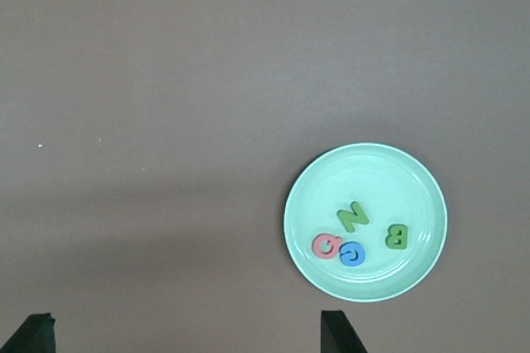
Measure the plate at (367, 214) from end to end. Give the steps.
True size ≈ 19.7 cm
Edge pixels: (284, 222), (446, 222)
Size in the image = 446 - 284 = 162 px
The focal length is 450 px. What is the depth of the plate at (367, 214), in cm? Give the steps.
Depth = focal length * true size / size in the image = 450 * 19.7 / 162 = 54.7 cm
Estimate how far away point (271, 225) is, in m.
0.586
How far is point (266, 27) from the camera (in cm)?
57.1
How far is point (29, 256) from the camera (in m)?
0.611
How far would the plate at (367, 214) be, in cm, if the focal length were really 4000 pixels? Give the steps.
Depth = focal length * true size / size in the image = 4000 * 19.7 / 162 = 486.4 cm
